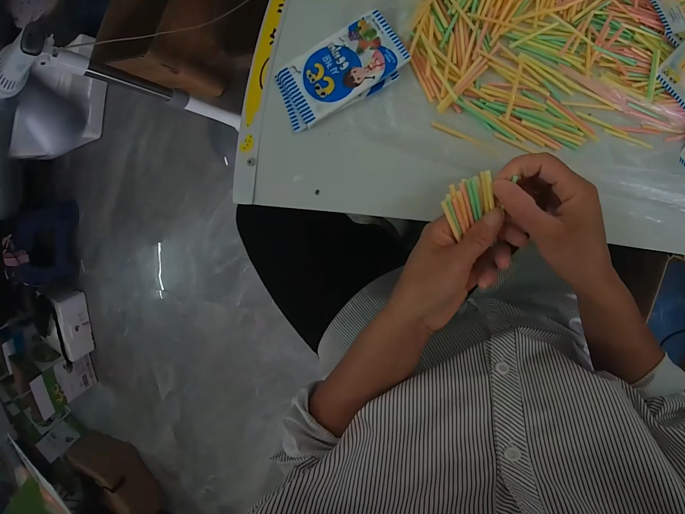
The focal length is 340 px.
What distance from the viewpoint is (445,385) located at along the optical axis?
0.253 m

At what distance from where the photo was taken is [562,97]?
9.16 inches

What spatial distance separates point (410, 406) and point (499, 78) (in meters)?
0.287

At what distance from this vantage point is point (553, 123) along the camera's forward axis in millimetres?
240

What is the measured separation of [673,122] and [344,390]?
420mm

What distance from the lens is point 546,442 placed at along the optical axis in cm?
18.6

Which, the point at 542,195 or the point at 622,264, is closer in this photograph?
the point at 542,195

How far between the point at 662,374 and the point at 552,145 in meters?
0.243

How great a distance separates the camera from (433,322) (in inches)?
9.64

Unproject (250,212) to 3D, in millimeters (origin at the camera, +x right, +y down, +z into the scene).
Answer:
(-141, -64, 503)

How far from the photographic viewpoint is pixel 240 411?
4.111 ft

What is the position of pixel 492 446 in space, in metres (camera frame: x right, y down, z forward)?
(0.098, 0.139, 0.201)

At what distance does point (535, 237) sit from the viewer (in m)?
0.198

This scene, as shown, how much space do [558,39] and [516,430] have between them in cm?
34.2

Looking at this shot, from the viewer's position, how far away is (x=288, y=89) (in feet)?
0.951

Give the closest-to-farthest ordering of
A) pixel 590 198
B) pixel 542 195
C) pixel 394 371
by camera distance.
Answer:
pixel 590 198, pixel 542 195, pixel 394 371

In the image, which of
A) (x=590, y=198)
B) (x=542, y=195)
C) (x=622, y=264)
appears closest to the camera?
(x=590, y=198)

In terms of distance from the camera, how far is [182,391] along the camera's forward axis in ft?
4.250

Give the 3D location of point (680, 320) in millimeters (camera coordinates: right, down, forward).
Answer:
(712, 153, 458)

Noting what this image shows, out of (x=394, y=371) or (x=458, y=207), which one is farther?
(x=394, y=371)

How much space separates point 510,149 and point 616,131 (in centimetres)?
11.2

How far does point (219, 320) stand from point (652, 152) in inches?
48.91
